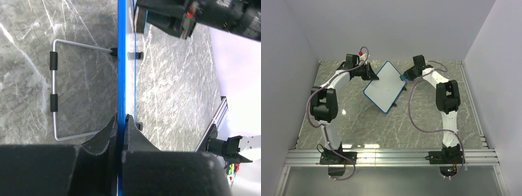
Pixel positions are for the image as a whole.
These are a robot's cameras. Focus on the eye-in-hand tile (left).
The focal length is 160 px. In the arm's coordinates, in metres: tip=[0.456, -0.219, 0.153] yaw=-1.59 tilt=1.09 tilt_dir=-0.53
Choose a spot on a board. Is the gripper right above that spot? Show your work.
Board: pixel (121, 49)
Spot straight below the gripper: (65, 109)
Offset right in the picture: about -0.023 m (measured in the arm's xy plane; from this camera angle, the point appears right of the landing spot)
Offset up in the picture: about 0.054 m
Picture right, in the arm's axes = (cos(yaw), sin(yaw)) = (cos(-1.59), sin(-1.59)) = (-0.019, -1.000)
Picture up, in the arm's axes = (-sin(yaw), cos(yaw)) = (1.000, -0.019)
Move = offset right * picture right + offset up * picture up = -0.023 * (-0.019, -1.000) + 0.054 * (1.000, -0.019) = (0.054, 0.022) m
Goal = tip + move = (0.456, -0.219) + (0.054, 0.022) = (0.510, -0.197) m
Length of the move = sqrt(0.054^2 + 0.022^2) = 0.058 m
Lined up (within 0.02 m)? 0.058 >= 0.02, so no
